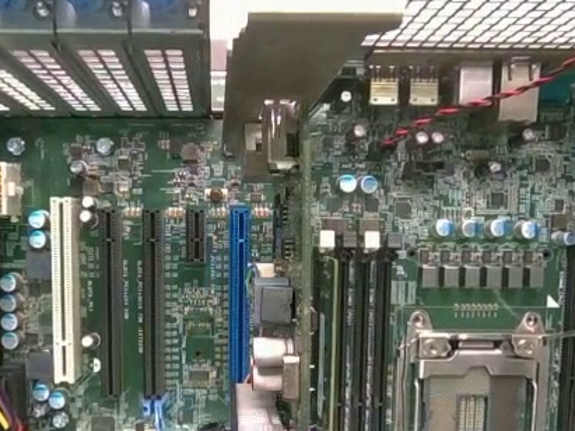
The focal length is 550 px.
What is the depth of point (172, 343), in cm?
26.7
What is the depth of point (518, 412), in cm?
27.0
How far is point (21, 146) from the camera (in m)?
0.256
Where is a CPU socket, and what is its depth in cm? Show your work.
Pixel: (474, 410)
Endpoints: (399, 410), (546, 414)
Apparent span = sqrt((546 - 399)**2 + (414 - 410)**2) = 147 px
Actual span ~ 7.4 cm
Distance from the camera = focal length * actual span / apparent span = 550 * 7.4 / 147 = 27.7 cm
